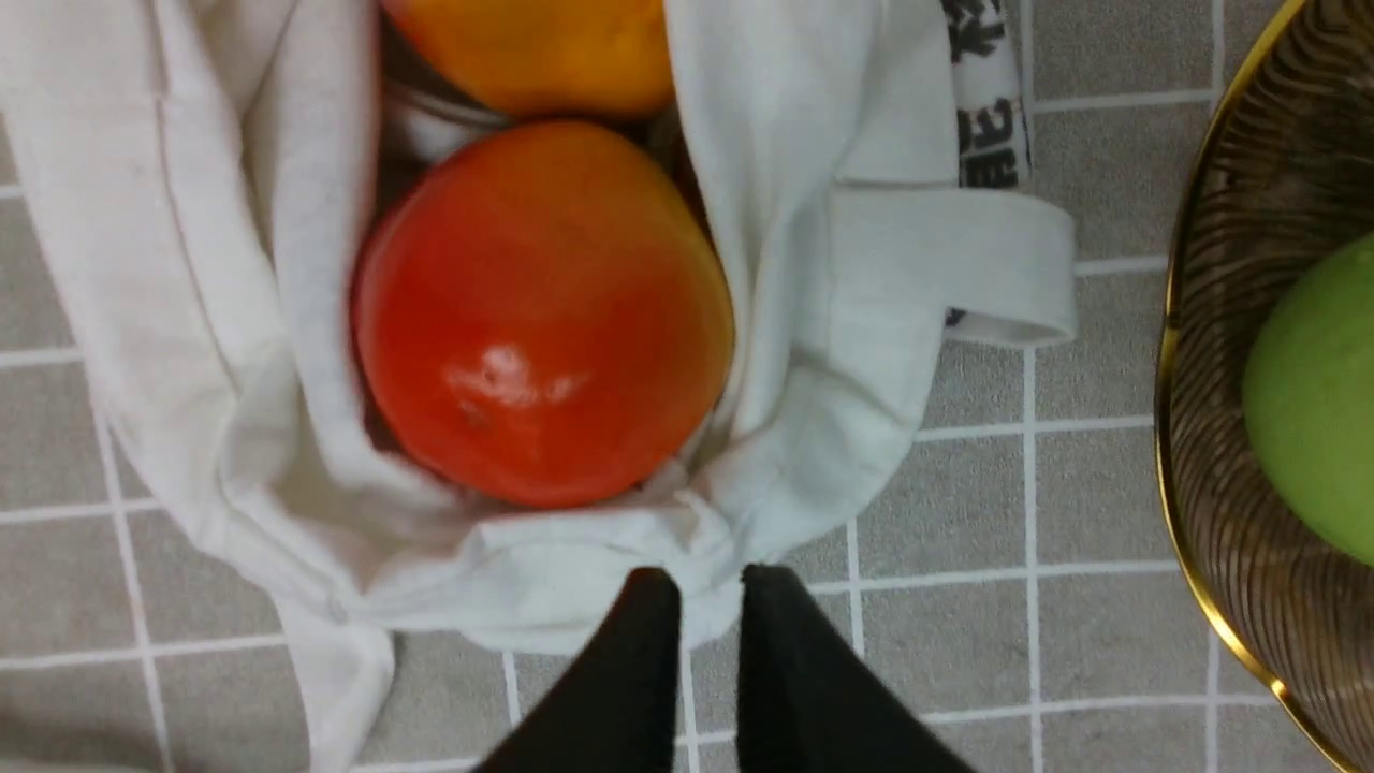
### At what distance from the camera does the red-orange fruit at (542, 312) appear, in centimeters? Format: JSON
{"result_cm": 16.4}

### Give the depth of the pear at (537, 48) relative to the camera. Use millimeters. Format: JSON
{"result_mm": 160}

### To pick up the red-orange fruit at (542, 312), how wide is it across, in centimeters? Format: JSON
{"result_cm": 6.7}

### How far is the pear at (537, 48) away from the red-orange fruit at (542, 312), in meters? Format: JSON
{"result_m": 0.043}

